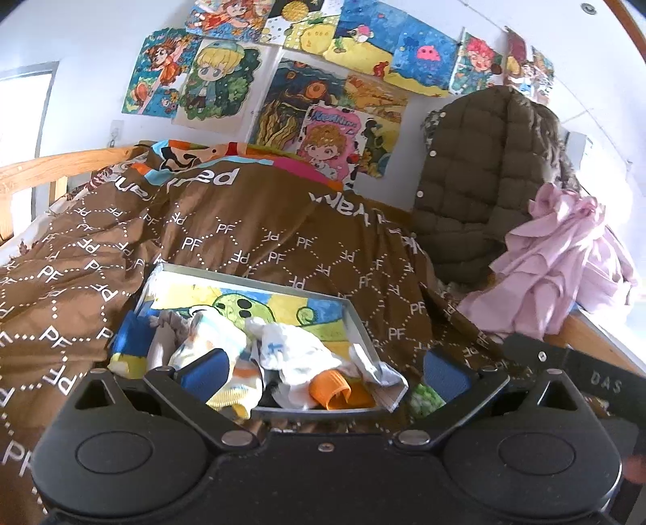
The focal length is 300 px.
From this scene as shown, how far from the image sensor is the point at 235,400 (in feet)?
0.915

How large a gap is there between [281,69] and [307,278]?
84.1 cm

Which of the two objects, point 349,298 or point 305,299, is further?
point 349,298

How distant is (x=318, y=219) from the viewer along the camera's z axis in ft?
2.231

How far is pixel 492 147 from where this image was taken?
2.345 ft

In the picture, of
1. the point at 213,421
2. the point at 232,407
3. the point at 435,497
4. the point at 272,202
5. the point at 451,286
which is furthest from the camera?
the point at 451,286

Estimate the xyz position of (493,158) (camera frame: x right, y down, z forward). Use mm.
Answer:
(471, -341, 718)

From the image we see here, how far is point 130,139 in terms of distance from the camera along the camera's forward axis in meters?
0.901

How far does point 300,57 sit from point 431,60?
0.534 metres

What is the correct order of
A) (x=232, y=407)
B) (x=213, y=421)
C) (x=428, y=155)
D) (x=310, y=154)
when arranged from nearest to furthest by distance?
(x=213, y=421) < (x=232, y=407) < (x=428, y=155) < (x=310, y=154)

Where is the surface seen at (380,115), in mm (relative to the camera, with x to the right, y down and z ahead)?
(206, -629, 1032)

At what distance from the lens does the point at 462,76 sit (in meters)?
0.990

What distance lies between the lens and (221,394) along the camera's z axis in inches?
11.19

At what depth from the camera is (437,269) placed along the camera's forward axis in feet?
2.718

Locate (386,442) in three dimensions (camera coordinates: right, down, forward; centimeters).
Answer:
(1.4, 3.7, 6.1)

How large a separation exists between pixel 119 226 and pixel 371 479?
1.868 ft

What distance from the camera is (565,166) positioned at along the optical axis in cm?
72.4

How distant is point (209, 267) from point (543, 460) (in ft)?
1.783

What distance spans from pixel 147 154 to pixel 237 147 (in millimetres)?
319

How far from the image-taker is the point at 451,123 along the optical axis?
2.623ft

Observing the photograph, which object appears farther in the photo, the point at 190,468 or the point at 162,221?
the point at 162,221

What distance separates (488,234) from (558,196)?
22.2cm

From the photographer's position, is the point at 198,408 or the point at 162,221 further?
the point at 162,221
